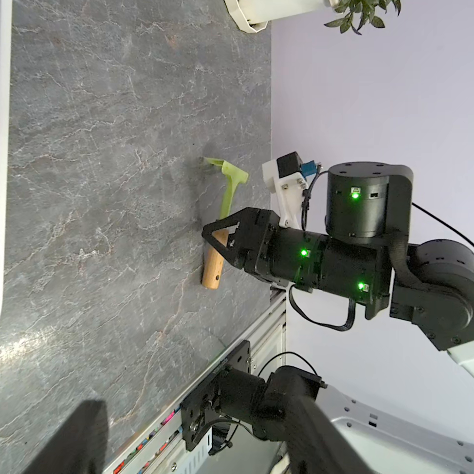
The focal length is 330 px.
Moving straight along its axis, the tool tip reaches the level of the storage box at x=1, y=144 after 0.10 metres.
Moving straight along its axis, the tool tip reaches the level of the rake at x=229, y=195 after 0.34 metres.
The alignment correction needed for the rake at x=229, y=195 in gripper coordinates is 0.05 metres to the right and 0.07 metres down.
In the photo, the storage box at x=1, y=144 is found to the left of the gripper.
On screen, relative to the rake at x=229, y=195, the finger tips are lower.
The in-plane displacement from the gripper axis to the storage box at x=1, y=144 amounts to 0.10 metres to the left and 0.05 metres up.
